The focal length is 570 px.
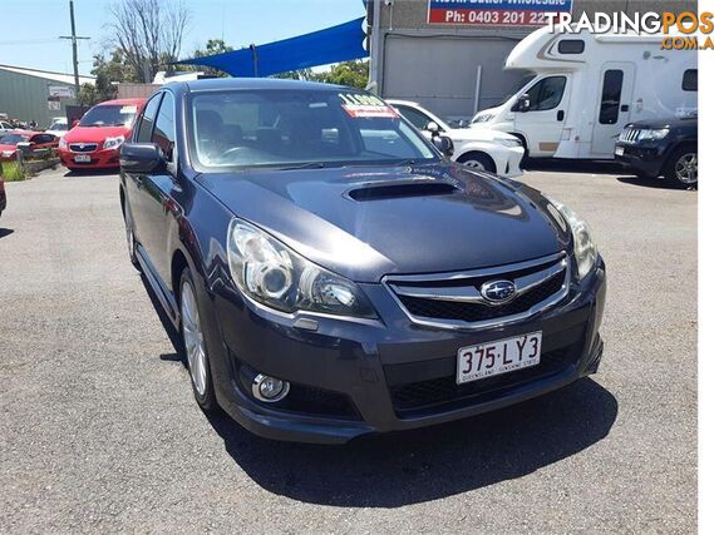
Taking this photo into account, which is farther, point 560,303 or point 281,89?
point 281,89

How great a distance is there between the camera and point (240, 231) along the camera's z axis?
2349 mm

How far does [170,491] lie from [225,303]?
2.54ft

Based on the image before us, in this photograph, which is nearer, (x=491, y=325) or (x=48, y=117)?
(x=491, y=325)

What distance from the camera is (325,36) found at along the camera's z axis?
18698 millimetres

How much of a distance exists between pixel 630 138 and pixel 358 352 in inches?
426

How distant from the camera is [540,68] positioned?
12.9m

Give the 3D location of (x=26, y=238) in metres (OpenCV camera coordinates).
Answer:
(-3.87, -0.34, 6.61)

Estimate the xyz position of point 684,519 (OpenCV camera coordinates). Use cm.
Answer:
(120, 92, 213)

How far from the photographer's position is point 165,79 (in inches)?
762

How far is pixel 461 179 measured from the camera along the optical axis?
3.14m

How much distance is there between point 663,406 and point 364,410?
1.65 meters

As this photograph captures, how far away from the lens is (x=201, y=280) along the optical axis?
244cm

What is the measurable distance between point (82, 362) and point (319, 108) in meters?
2.15

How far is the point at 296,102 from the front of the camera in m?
3.66

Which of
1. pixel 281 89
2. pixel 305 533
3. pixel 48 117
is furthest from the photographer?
pixel 48 117

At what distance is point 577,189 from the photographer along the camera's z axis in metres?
10.4

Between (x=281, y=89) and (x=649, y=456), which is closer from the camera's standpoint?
(x=649, y=456)

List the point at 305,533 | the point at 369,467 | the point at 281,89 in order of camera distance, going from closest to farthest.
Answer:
the point at 305,533 < the point at 369,467 < the point at 281,89

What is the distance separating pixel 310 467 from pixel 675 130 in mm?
10374

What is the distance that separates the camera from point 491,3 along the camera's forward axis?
16.0 m

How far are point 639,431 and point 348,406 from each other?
4.66ft

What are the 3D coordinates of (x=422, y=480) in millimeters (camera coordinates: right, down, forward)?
(264, 865, 2328)
